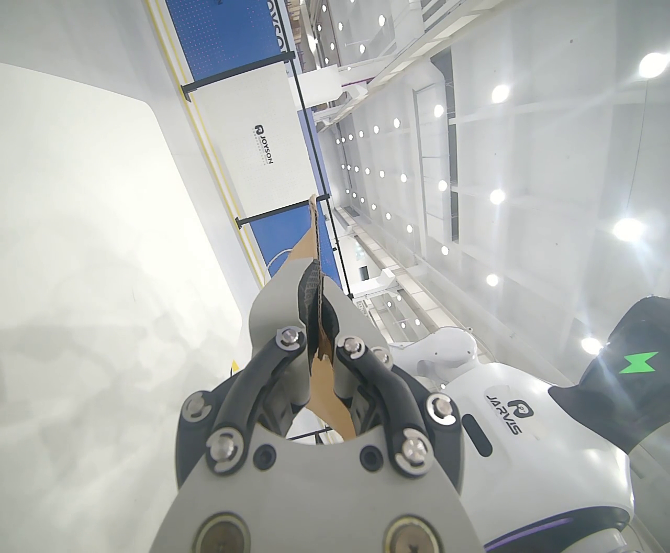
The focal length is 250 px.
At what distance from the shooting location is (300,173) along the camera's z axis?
9.529ft

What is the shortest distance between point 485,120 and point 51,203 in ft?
18.483

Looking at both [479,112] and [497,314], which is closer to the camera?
[479,112]

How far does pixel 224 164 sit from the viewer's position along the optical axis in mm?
2821

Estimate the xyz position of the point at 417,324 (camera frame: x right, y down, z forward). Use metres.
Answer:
(2.546, 1.147, 6.546)

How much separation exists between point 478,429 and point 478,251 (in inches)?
223.80

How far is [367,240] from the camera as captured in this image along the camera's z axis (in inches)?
327.18

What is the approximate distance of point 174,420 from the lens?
14.33 inches

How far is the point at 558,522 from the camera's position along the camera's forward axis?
27.8 cm

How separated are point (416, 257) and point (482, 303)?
2.276 meters

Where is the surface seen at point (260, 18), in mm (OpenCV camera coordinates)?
(-575, -2510, 2221)

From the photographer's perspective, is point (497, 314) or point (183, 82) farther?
point (497, 314)

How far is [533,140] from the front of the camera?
11.511 ft

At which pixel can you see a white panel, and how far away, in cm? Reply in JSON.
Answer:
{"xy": [255, 147], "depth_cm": 274.4}

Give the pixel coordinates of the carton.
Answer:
(313,245)

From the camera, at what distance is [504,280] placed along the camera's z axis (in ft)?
15.190

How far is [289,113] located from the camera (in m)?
2.627

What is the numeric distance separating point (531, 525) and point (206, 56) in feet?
11.642

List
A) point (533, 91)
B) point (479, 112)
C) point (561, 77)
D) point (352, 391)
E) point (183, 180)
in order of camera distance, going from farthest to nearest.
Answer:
1. point (479, 112)
2. point (533, 91)
3. point (561, 77)
4. point (183, 180)
5. point (352, 391)
